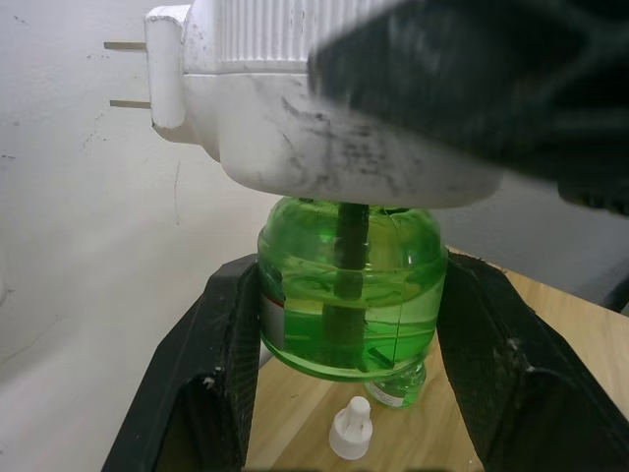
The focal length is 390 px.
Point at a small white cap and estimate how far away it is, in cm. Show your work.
Location: (351, 430)
Opposite edges: (332, 422), (372, 433)
Size in the image = √((372 − 332)² + (433 − 422)²) = 41 px
Physical size ≈ 2.7 cm
Depth = focal length × physical size ÷ size in the image = 390 × 2.7 ÷ 41 = 25.7 cm
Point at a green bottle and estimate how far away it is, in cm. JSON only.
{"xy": [349, 294], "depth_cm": 7.2}
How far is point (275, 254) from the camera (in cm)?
7.7
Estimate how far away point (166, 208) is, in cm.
17.8
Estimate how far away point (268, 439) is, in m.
0.26
